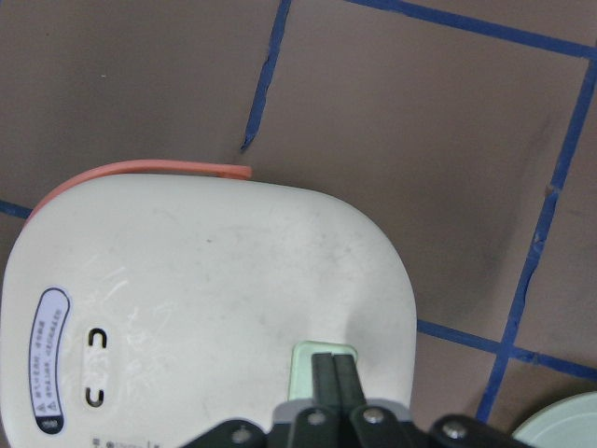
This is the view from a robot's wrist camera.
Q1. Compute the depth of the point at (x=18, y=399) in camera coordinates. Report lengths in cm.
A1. 18.2

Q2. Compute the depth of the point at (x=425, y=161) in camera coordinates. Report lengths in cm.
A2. 34.5

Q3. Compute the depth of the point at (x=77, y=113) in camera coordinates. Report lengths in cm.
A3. 36.6

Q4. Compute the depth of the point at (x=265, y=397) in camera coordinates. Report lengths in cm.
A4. 17.4

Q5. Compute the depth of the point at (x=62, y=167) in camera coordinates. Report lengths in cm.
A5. 37.0

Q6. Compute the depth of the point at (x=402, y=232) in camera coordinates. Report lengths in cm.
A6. 35.0

